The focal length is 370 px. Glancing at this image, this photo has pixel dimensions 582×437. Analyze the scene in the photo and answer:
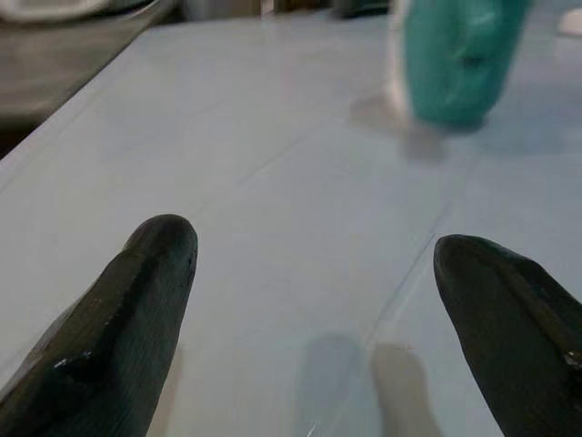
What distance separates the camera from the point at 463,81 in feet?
0.77

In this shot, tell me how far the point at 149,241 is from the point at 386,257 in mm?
118

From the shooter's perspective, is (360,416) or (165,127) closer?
(360,416)

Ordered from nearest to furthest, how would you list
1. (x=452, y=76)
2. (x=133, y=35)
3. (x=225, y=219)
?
(x=225, y=219) → (x=452, y=76) → (x=133, y=35)

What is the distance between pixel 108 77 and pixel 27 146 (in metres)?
0.16

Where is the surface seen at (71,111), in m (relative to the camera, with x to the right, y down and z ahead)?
(-0.211, -0.097, 0.344)

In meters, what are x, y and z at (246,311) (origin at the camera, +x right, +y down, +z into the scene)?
(-0.021, 0.040, 0.152)

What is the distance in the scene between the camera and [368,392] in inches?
4.88

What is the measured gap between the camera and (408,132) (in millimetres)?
264

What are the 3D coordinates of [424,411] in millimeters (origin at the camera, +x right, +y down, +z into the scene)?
(41, 63, 118)

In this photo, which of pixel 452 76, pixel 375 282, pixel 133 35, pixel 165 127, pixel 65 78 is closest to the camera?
pixel 375 282

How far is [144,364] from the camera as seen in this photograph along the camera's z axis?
6.8 cm

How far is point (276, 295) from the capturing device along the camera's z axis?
0.520 ft

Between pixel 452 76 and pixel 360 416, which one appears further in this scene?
pixel 452 76

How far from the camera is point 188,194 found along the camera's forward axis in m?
0.22

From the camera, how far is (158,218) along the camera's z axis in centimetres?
9.4

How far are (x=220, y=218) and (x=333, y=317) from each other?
0.279ft

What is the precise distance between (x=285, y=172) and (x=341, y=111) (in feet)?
0.32

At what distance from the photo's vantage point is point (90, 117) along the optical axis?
32.8cm

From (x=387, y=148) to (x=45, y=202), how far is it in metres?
0.22

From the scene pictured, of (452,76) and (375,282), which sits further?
(452,76)

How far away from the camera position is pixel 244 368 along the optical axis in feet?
0.43

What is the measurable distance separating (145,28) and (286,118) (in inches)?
19.56
